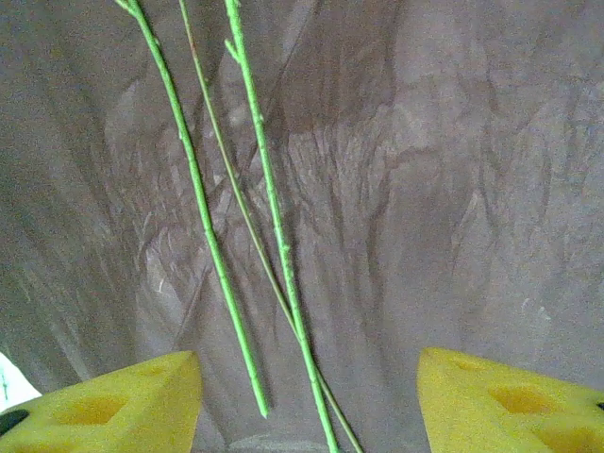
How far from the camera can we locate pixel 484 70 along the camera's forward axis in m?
0.190

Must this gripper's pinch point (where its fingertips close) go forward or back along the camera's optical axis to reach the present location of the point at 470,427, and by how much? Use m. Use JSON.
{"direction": "back", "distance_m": 0.027}

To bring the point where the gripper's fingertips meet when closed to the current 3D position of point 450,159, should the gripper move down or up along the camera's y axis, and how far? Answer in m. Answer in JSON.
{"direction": "up", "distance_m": 0.072}

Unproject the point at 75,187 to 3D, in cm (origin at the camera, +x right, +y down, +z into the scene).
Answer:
(-19.1, -3.2, 30.5)

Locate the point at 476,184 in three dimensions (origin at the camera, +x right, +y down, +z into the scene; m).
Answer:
(0.093, -0.023, 0.200)

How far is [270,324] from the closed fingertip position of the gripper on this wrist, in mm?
171

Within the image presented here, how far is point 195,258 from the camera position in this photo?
0.896 ft

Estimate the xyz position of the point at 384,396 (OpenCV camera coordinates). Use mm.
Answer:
(52, 111, 238)

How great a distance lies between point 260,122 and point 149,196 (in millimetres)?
112

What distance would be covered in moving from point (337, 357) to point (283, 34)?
20.8cm

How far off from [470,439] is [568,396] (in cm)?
1.9

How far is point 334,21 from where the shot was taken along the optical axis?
21.2cm

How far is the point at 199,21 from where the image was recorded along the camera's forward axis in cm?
24.1

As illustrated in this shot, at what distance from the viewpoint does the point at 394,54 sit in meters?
0.204

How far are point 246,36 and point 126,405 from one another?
0.224 meters

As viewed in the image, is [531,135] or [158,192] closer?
[531,135]

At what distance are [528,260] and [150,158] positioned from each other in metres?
0.257

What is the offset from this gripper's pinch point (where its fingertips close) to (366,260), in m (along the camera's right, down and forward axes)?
(0.037, -0.014, 0.135)

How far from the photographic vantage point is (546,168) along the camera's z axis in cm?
18.7

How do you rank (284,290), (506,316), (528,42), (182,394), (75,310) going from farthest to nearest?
1. (75,310)
2. (284,290)
3. (506,316)
4. (528,42)
5. (182,394)

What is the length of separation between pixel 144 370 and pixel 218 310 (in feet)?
0.650

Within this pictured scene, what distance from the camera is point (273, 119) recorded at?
23.4 cm

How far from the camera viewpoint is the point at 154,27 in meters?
0.254

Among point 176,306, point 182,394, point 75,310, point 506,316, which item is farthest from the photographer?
point 75,310

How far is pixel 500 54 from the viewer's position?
0.610ft

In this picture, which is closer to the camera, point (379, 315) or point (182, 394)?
point (182, 394)
